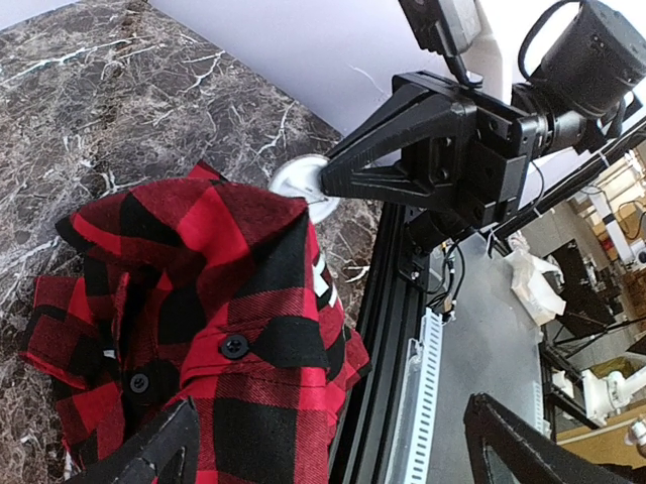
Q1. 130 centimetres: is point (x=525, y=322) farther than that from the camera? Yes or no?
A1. No.

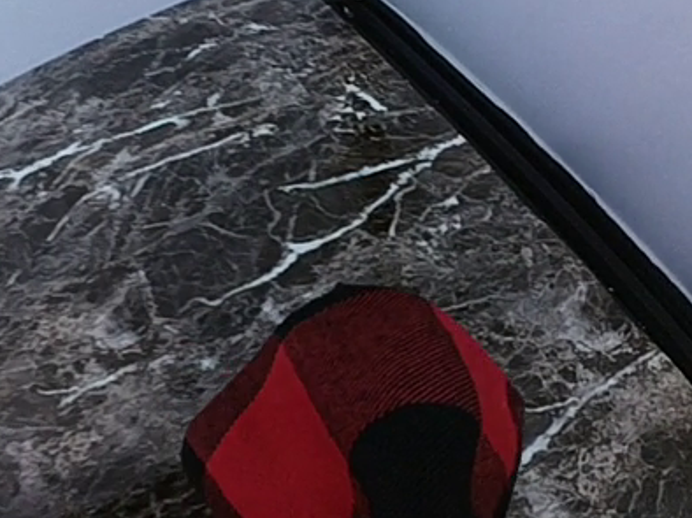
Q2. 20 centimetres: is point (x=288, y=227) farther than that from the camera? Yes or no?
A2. Yes.

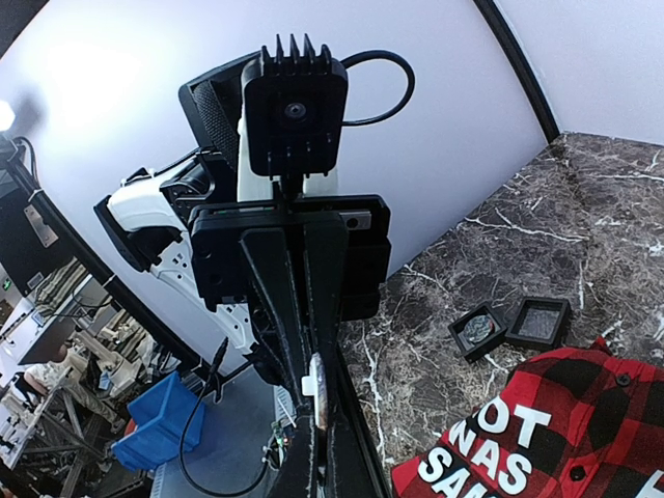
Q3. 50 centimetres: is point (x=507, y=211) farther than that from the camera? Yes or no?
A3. Yes.

